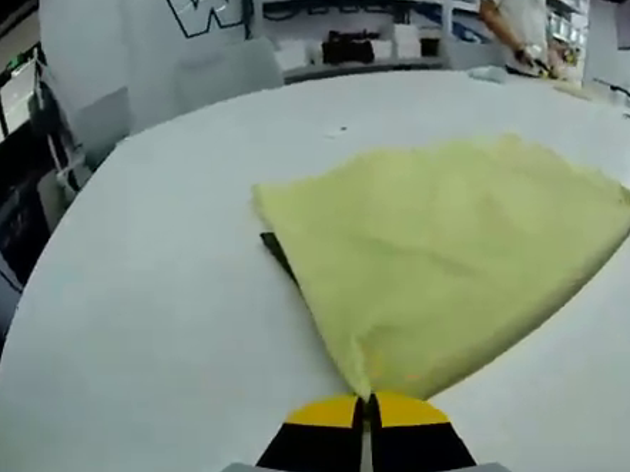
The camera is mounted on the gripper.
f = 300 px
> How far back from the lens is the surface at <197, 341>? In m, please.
0.159
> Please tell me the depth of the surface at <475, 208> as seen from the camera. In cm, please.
19.9
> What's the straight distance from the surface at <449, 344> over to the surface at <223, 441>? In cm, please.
11.5
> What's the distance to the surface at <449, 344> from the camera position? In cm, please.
12.2
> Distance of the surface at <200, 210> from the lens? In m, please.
0.284
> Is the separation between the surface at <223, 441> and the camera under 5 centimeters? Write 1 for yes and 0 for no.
0
